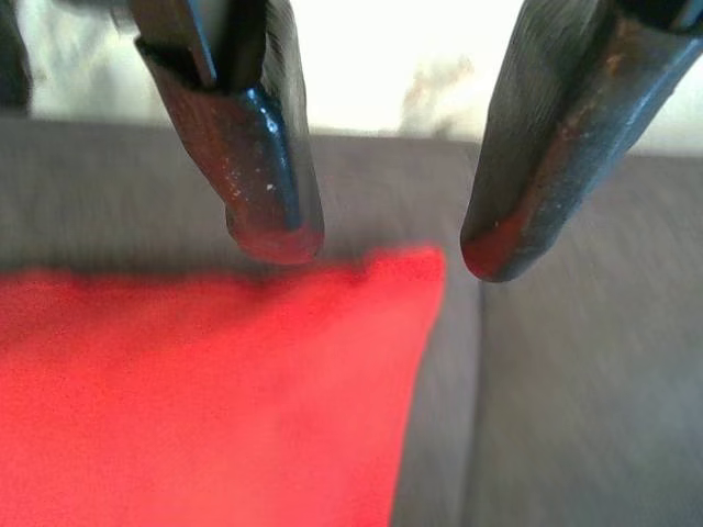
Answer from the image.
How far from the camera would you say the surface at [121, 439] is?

~17.6 cm.

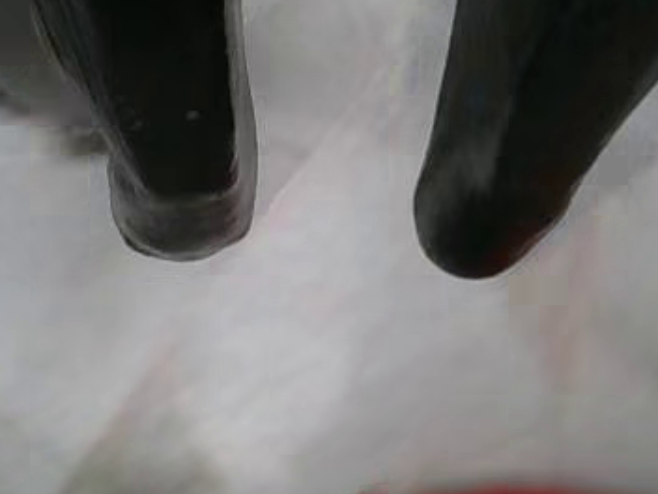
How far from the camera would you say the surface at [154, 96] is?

~6.1 cm.

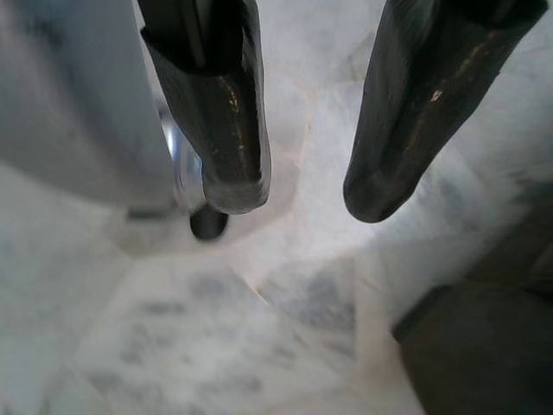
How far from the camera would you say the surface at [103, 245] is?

~59.9 cm.

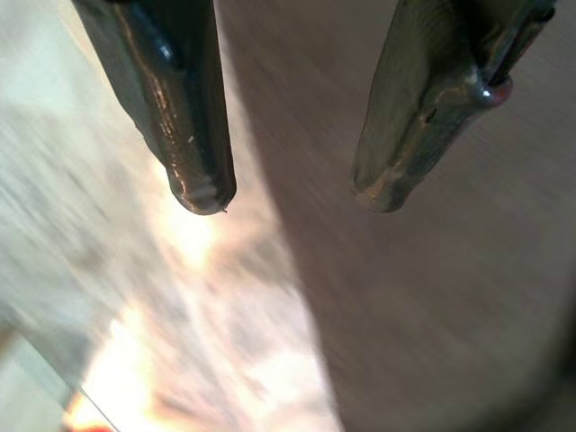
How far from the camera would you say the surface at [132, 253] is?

~89.6 cm.

